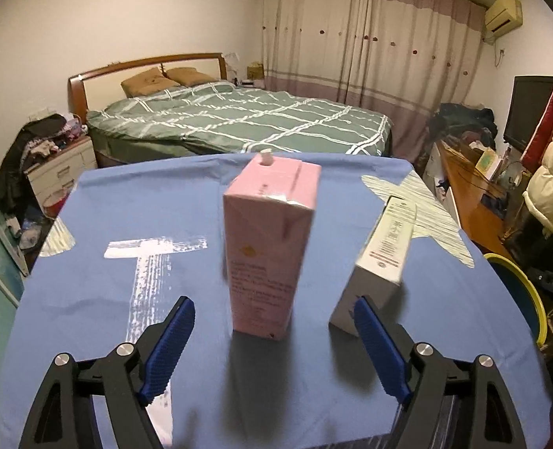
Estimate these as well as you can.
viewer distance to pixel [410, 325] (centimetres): 18.1
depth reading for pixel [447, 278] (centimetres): 22.9
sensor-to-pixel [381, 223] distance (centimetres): 17.6
